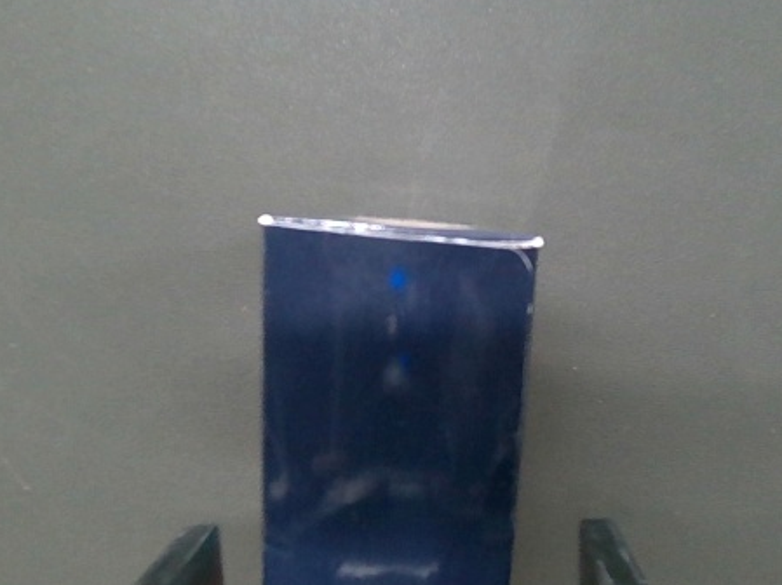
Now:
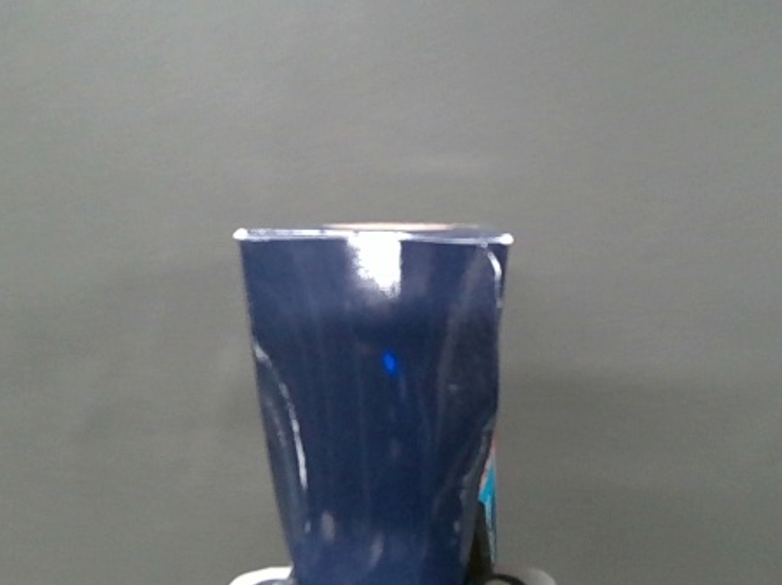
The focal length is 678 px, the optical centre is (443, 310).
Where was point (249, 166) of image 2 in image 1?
[542, 29]
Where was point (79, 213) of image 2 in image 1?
[322, 78]
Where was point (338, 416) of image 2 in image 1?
moved
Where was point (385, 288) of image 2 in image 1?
moved
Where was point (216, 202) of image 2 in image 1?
[496, 74]
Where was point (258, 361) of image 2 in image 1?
moved
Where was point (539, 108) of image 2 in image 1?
out of view
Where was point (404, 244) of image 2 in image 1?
moved
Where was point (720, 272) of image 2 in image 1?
out of view
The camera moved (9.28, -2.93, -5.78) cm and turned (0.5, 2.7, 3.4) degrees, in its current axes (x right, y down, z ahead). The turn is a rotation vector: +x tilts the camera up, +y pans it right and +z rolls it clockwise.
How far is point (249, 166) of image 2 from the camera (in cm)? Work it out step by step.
Match in image 1: (542, 29)
Lens distortion: small
Without the rotation = (542, 29) rotated by (-0.5, -2.7, -3.4) degrees = (493, 33)
Shift in x = 493 - 249 = 244 px
Pixels from centre = 493 - 443 = 50 px
Depth = (focal length · move right - pixels from centre · move ahead) / shift = (678 · 9.28 - 50 · (-5.78)) / 244 = (6291.84 - (-289)) / 244 = 6580.84 / 244 = 27.0 cm
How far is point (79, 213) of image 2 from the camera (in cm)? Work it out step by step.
Match in image 1: (322, 78)
Lens distortion: small
Without the rotation = (322, 78) rotated by (-0.5, -2.7, -3.4) degrees = (276, 91)
Shift in x = 276 - 79 = 197 px
Pixels from centre = 276 - 443 = -167 px
Depth = (focal length · move right - pixels from centre · move ahead) / shift = (678 · 9.28 - (-167) · (-5.78)) / 197 = (6291.84 - 965.26) / 197 = 5326.58 / 197 = 27.0 cm
